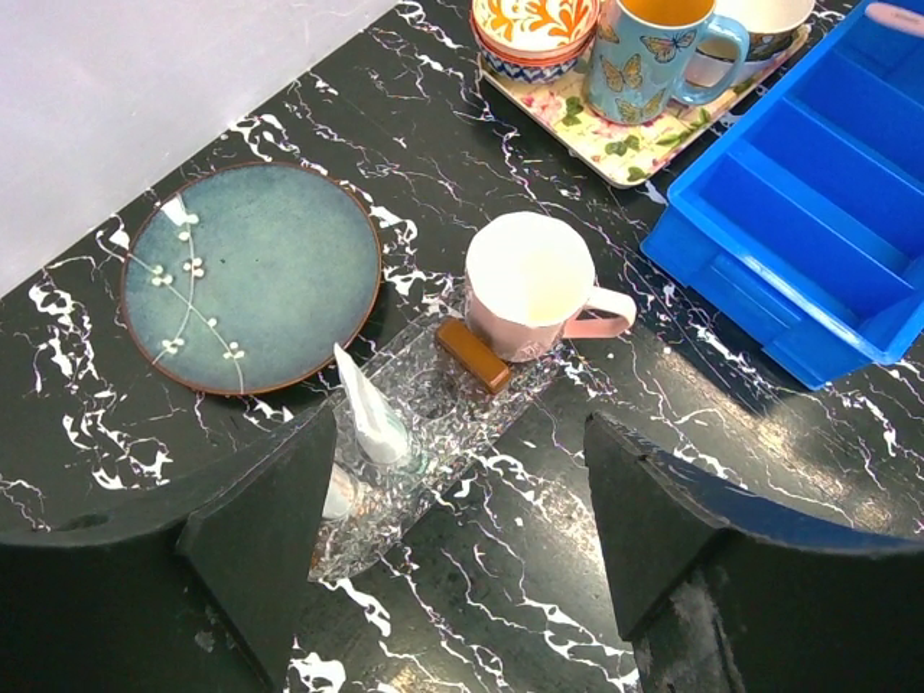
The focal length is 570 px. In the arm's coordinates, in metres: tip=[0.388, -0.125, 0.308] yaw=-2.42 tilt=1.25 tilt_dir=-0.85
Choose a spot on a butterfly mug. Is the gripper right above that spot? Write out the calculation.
Butterfly mug: pixel (646, 42)
Going straight down, the gripper lands at: (457, 525)
Gap right in the image: about 0.146 m
Gap up in the image: about 0.364 m
Image right, in the arm's axes = (cos(yaw), sin(yaw)) = (cos(-2.42), sin(-2.42)) = (-0.751, -0.661)
Image up, in the arm's axes = (-sin(yaw), cos(yaw)) = (0.661, -0.751)
Move = gap right * image right + gap up * image up = 0.146 * (-0.751, -0.661) + 0.364 * (0.661, -0.751) = (0.131, -0.370) m
Target = tip + move = (0.388, -0.125) + (0.131, -0.370) = (0.519, -0.495) m
Length of the move = sqrt(0.131^2 + (-0.370)^2) = 0.393 m
Lined up (within 0.02 m)? 0.393 >= 0.02, so no
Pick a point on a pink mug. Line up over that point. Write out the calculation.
Pink mug: pixel (530, 275)
Going straight down, the gripper lands at: (457, 525)
Gap right in the image: about 0.045 m
Gap up in the image: about 0.146 m
Image right, in the arm's axes = (cos(yaw), sin(yaw)) = (cos(-2.42), sin(-2.42)) = (-0.751, -0.661)
Image up, in the arm's axes = (-sin(yaw), cos(yaw)) = (0.661, -0.751)
Move = gap right * image right + gap up * image up = 0.045 * (-0.751, -0.661) + 0.146 * (0.661, -0.751) = (0.063, -0.139) m
Target = tip + move = (0.388, -0.125) + (0.063, -0.139) = (0.451, -0.264) m
Length of the move = sqrt(0.063^2 + (-0.139)^2) = 0.153 m
Lined up before the move (within 0.02 m)? 0.153 >= 0.02, so no
